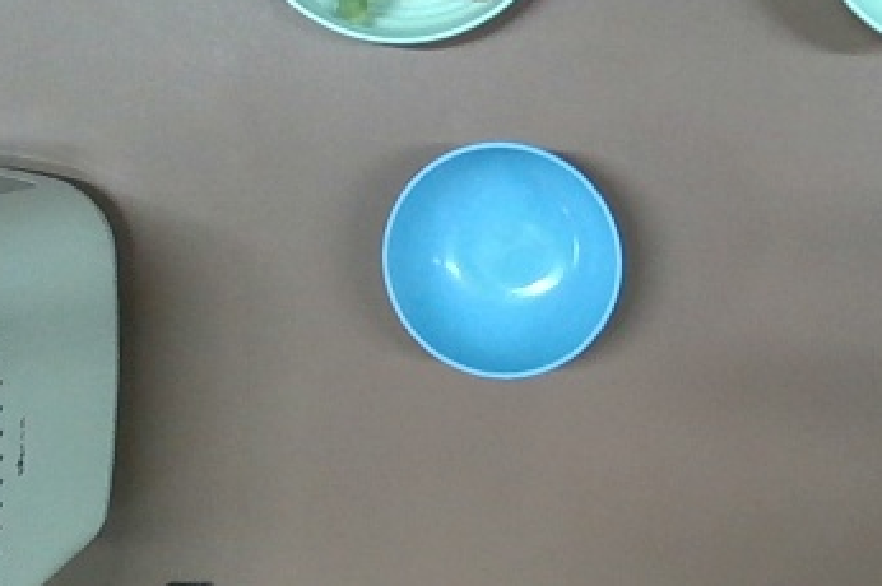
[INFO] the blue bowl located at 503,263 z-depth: 60 cm.
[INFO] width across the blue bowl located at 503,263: 14 cm.
